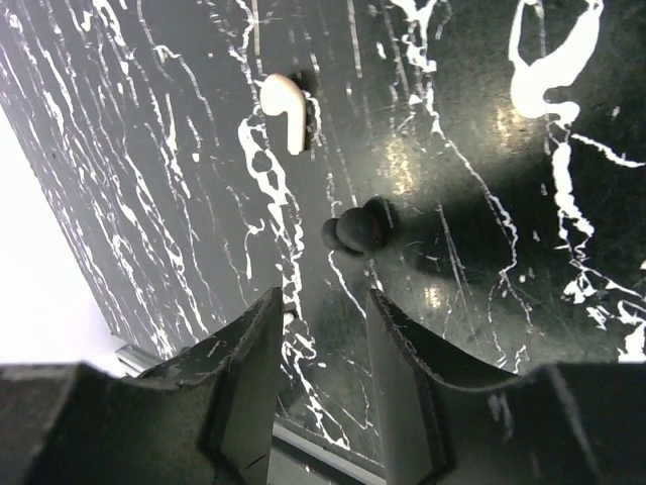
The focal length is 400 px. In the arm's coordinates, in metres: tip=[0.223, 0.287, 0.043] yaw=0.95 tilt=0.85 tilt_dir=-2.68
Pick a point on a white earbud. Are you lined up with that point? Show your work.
White earbud: at (281, 96)
Where the gripper would land if it went straight down: (373, 267)
Gap right in the picture ≈ -0.039 m
Gap up in the picture ≈ 0.066 m
Picture right, in the arm's axes = (cos(yaw), sin(yaw)) = (cos(0.95), sin(0.95)) = (0.582, 0.813)
Picture up, in the arm's axes = (-sin(yaw), cos(yaw)) = (-0.813, 0.582)
Move = gap right · picture right + gap up · picture up = -0.039 · (0.582, 0.813) + 0.066 · (-0.813, 0.582) = (-0.076, 0.007) m
New position = tip + move = (0.223, 0.287) + (-0.076, 0.007) = (0.147, 0.294) m
Length of the move = √((-0.076)² + 0.007²) = 0.076 m
Lined up (within 0.02 m)? 0.076 ≥ 0.02, so no
